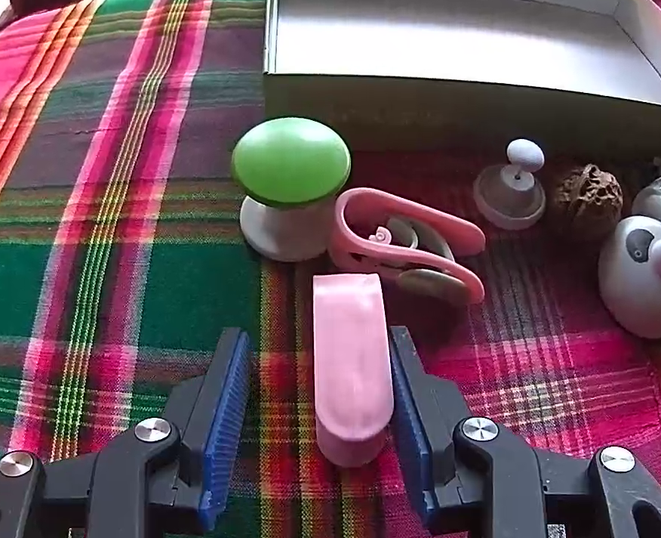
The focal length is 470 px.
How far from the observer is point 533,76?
202 millimetres

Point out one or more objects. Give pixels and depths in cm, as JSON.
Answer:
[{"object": "green-topped mushroom knob", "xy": [289, 184], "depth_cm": 12.1}, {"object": "pink oblong case", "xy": [350, 366], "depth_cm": 10.5}, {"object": "open green-and-white box", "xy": [464, 102], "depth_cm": 15.0}, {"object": "pink clip", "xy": [407, 245], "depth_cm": 13.4}, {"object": "panda egg toy", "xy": [649, 276], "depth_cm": 12.8}, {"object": "small white stamp", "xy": [514, 184], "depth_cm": 14.0}]

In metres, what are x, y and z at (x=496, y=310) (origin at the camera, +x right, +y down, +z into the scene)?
(0.052, 0.014, 0.139)

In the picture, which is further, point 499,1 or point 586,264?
point 499,1

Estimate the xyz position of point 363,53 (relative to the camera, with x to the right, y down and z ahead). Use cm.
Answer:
(1.6, -10.0, 20.1)

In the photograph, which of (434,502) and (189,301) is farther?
(189,301)

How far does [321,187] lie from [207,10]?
16.7cm

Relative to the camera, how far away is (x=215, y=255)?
0.474 ft

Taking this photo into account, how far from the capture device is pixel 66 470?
0.230 ft

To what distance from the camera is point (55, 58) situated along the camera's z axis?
20.0cm

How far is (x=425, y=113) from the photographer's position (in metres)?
0.154

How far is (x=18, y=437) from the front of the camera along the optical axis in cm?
10.9

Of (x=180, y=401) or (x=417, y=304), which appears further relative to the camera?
(x=417, y=304)

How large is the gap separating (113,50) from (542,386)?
242mm

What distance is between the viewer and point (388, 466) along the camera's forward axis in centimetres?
11.4

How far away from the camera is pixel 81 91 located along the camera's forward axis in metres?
0.185

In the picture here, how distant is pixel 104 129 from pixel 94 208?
0.044 meters

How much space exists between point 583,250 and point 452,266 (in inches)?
2.51
